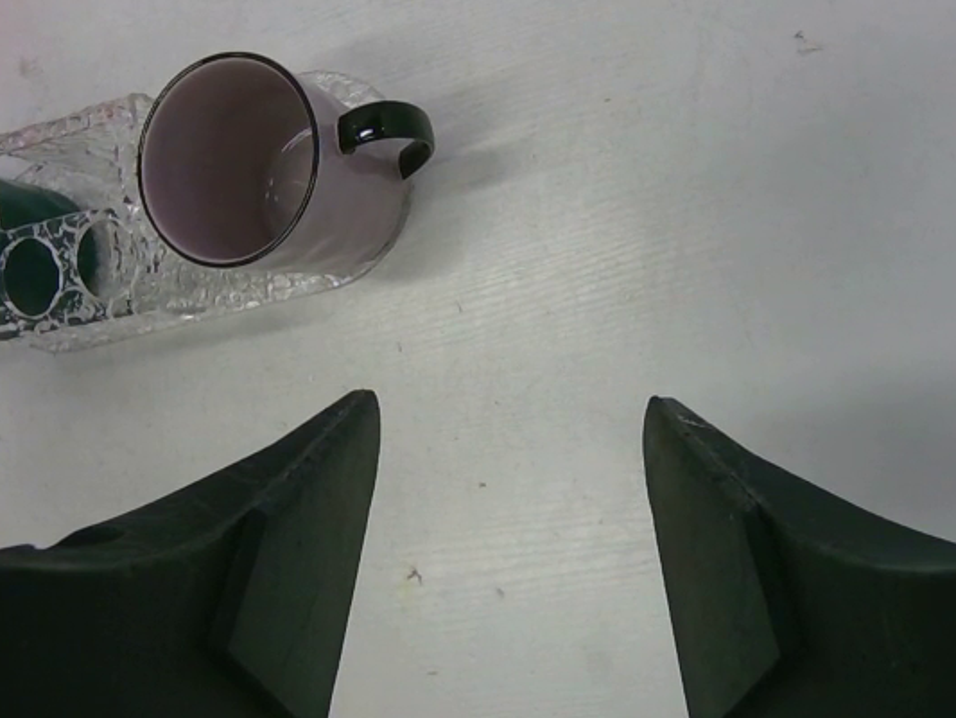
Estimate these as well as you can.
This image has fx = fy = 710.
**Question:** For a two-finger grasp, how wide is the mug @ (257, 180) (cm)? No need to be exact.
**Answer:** around 8 cm

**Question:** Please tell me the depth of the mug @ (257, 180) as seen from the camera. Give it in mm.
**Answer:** around 359 mm

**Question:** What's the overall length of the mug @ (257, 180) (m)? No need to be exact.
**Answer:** around 0.12 m

